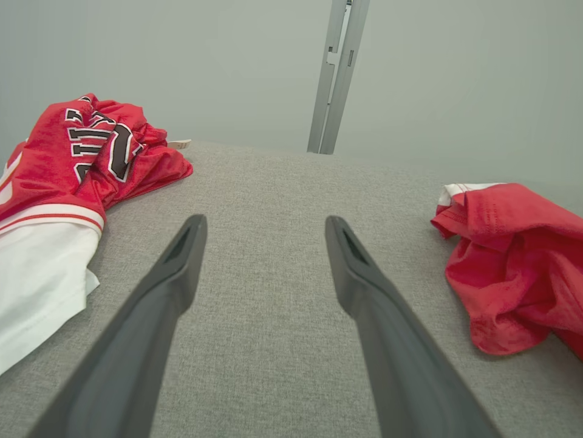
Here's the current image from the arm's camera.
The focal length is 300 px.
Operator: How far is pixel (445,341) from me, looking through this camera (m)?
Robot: Depth: 0.223 m.
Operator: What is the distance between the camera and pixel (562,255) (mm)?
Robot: About 217 mm.
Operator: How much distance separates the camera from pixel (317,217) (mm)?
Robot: I'd say 316 mm.
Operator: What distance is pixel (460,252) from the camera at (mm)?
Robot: Close to 270 mm.
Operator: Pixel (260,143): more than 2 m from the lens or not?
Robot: no
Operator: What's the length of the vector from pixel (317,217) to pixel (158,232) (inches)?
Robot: The distance is about 6.3 in.
